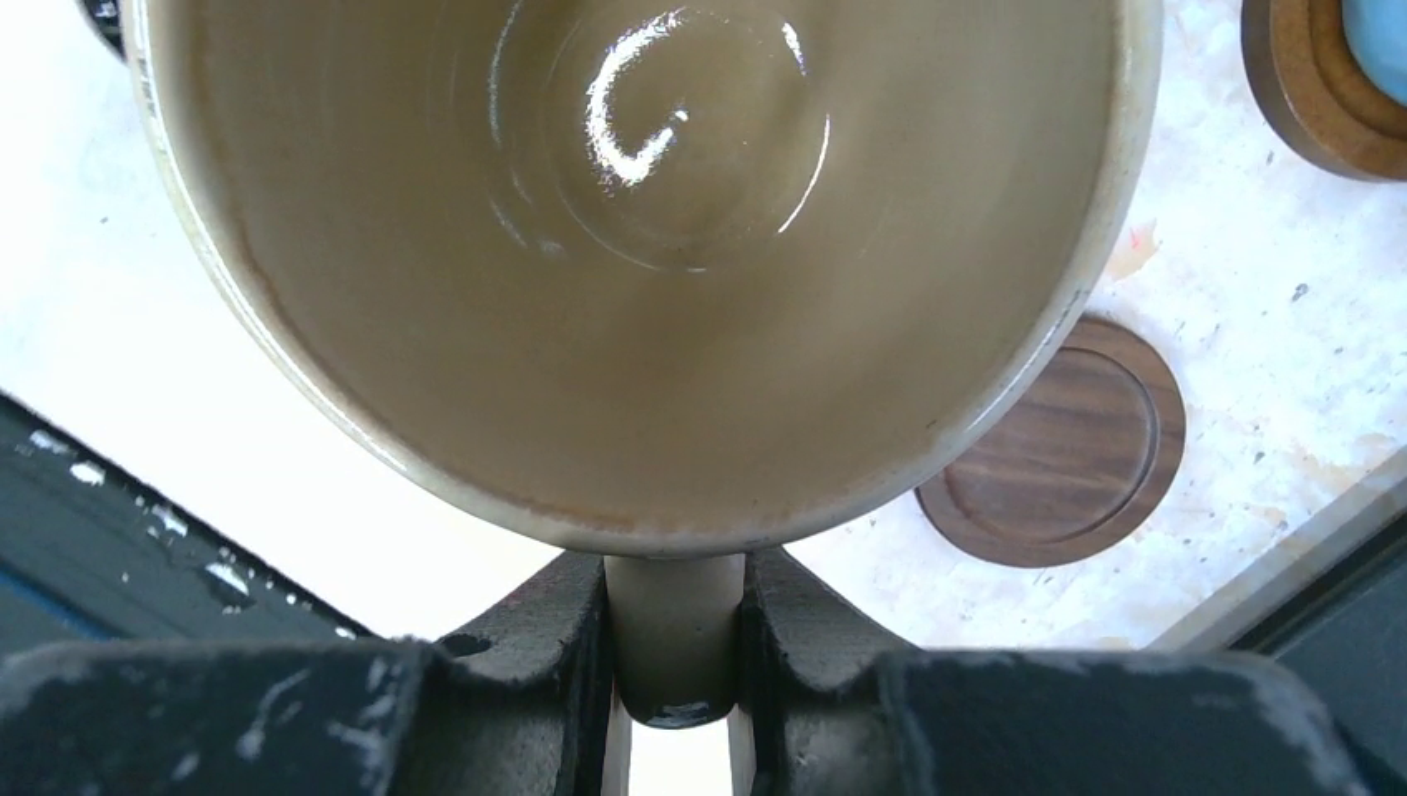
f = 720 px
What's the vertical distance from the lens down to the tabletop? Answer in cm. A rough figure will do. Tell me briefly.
The camera is 23 cm above the tabletop.
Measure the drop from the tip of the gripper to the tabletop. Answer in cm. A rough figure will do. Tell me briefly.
The tool tip's height over the tabletop is 10 cm.
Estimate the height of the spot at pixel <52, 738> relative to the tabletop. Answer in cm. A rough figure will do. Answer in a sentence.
Relative to the tabletop, the height of the spot at pixel <52, 738> is 21 cm.
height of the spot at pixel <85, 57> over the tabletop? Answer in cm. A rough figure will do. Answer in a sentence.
Relative to the tabletop, the height of the spot at pixel <85, 57> is 0 cm.
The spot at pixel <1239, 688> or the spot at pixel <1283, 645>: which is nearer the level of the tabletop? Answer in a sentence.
Of the spot at pixel <1239, 688> and the spot at pixel <1283, 645>, the spot at pixel <1283, 645> is lower.
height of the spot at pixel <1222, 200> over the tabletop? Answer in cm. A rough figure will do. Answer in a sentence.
Relative to the tabletop, the height of the spot at pixel <1222, 200> is 0 cm.
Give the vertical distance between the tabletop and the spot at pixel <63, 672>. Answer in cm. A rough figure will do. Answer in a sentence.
Relative to the tabletop, the height of the spot at pixel <63, 672> is 21 cm.
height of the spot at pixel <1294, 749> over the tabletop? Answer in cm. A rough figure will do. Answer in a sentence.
Relative to the tabletop, the height of the spot at pixel <1294, 749> is 21 cm.
